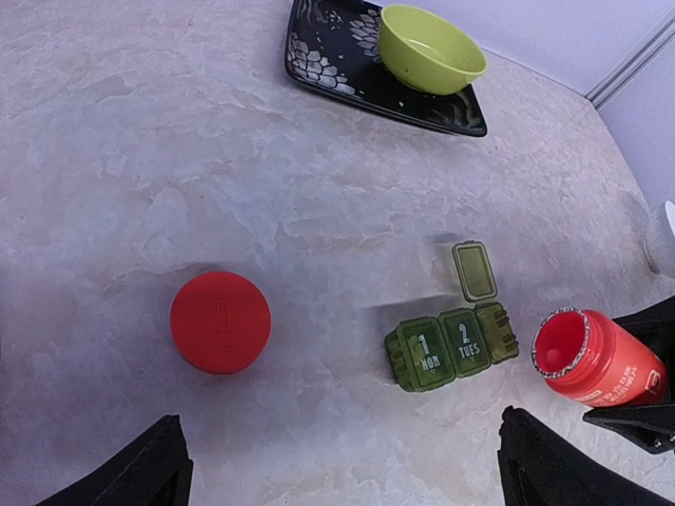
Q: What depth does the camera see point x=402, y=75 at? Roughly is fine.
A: 304 millimeters
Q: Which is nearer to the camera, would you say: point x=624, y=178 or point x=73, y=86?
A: point x=73, y=86
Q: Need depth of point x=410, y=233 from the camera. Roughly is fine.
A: 263 millimeters
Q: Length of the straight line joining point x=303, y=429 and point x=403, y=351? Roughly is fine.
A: 69 millimeters
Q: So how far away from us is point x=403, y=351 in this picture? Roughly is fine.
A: 198 millimeters
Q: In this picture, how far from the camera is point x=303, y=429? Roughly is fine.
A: 182 millimeters
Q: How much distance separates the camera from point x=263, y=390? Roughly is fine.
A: 184 millimeters
